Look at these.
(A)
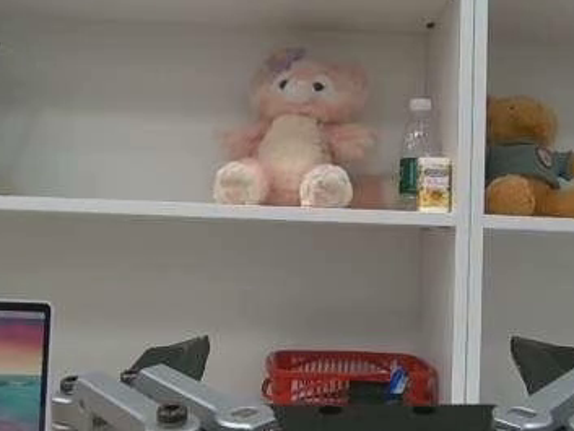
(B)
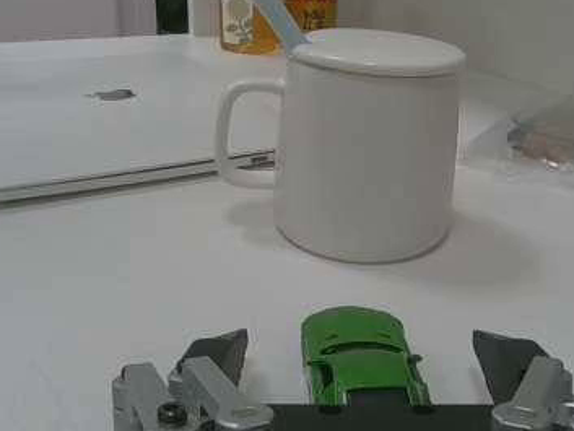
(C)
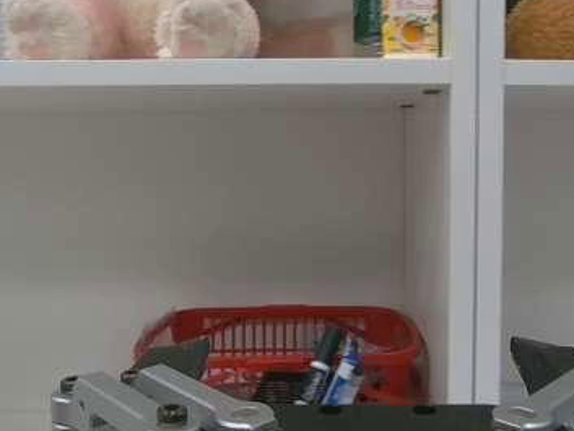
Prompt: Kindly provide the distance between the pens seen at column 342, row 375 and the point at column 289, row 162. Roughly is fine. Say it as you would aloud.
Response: Two hundred ninety-six millimetres.

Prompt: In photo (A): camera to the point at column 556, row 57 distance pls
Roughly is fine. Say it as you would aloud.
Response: One thousand one hundred millimetres.

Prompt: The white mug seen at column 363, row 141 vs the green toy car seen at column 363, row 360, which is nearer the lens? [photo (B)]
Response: The green toy car.

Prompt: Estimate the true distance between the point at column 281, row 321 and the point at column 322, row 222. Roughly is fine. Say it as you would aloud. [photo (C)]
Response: One hundred sixteen millimetres.

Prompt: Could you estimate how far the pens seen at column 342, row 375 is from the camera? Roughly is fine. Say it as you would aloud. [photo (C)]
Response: Four hundred forty-five millimetres.

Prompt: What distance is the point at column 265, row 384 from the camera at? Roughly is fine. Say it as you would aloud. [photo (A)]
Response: One thousand thirty-seven millimetres.

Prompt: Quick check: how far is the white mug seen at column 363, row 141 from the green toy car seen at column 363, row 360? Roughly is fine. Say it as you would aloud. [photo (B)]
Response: One hundred thirteen millimetres.

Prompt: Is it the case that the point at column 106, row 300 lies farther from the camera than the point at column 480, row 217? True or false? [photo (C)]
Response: True.

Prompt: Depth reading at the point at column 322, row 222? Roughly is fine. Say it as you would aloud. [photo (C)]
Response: Six hundred ninety millimetres.

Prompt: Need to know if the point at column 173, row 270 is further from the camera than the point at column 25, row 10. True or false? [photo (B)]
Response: False.

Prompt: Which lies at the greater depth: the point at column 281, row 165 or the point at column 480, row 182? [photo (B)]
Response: The point at column 480, row 182.

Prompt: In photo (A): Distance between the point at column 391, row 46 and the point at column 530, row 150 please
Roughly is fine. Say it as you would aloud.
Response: Three hundred six millimetres.

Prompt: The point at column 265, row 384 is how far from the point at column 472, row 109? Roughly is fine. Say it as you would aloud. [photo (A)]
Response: Five hundred thirty-nine millimetres.

